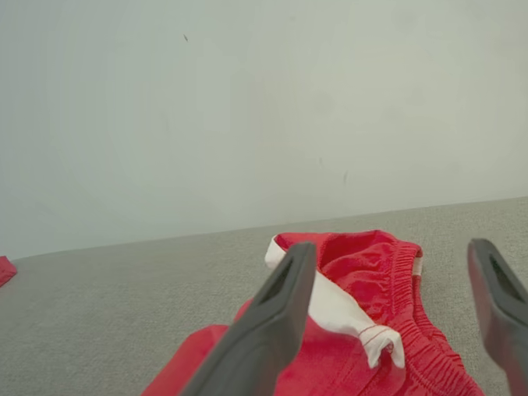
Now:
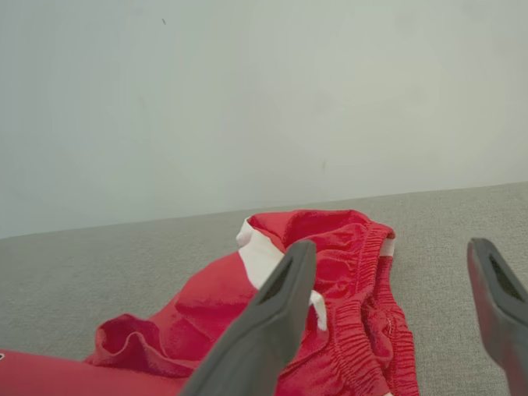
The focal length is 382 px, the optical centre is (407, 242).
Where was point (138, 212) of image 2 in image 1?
[162, 228]
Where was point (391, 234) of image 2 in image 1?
[419, 252]
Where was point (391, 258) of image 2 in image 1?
[420, 278]
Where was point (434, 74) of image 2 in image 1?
[456, 84]
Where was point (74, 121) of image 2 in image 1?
[99, 140]
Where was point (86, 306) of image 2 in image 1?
[112, 330]
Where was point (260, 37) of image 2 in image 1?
[281, 53]
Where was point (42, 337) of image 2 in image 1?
[68, 362]
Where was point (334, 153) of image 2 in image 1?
[355, 166]
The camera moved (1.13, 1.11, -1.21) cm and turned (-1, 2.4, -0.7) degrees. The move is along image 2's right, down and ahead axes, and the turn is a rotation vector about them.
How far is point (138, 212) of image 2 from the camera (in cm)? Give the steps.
Same point in image 1: (162, 228)
Lens distortion: small
Without the rotation = (162, 228) rotated by (1, -2.4, 0.7) degrees = (139, 218)
Disparity in y = 218 - 212 = 6 px, too small to triangulate
Depth by eye ≈ 69.3 cm
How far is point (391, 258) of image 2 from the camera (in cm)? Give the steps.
Same point in image 1: (420, 278)
Lens distortion: small
Without the rotation = (420, 278) rotated by (1, -2.4, 0.7) degrees = (404, 271)
Disparity in x = 404 - 391 = 13 px
Pixels from centre = 404 - 407 = -3 px
Depth = (focal length · move right - pixels from centre · move ahead) / disparity = (382 · 1.13 - (-3) · (-1.21)) / 13 = (431.66 - 3.63) / 13 = 428.03 / 13 = 32.9 cm
